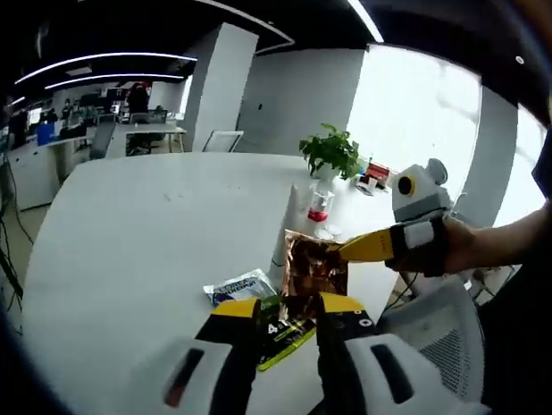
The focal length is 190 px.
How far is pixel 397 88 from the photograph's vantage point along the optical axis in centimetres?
170.0

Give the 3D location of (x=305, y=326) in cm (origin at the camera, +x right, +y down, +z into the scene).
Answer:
(4.4, 18.4, 24.6)

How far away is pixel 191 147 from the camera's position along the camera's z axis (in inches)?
101.96

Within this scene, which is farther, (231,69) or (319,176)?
(231,69)

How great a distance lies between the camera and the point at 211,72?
6.971 ft

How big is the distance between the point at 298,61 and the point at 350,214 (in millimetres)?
3164

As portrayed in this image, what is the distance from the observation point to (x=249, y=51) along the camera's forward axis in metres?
2.27

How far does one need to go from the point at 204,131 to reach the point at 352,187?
236.9 centimetres

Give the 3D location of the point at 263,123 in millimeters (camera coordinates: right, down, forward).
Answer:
(-231, -1549, 3250)

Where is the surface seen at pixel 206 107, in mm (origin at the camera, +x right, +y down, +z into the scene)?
(-1042, -1485, 2394)

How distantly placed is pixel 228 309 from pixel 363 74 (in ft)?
9.75

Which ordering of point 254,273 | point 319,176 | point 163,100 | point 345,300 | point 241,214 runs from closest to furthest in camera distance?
point 345,300 < point 254,273 < point 241,214 < point 319,176 < point 163,100

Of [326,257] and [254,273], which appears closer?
[326,257]

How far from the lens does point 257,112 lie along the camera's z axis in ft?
10.80

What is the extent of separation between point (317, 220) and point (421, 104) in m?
2.50

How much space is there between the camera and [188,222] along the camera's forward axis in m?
0.43

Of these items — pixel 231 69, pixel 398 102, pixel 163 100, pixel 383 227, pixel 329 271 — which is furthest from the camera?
pixel 163 100

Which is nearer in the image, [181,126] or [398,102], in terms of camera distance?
[398,102]

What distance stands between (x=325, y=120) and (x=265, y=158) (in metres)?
1.71

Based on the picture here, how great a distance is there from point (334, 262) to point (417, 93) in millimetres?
2691

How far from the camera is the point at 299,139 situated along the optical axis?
285.5 centimetres

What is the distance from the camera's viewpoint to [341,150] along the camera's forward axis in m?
0.96

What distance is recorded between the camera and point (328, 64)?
2246mm
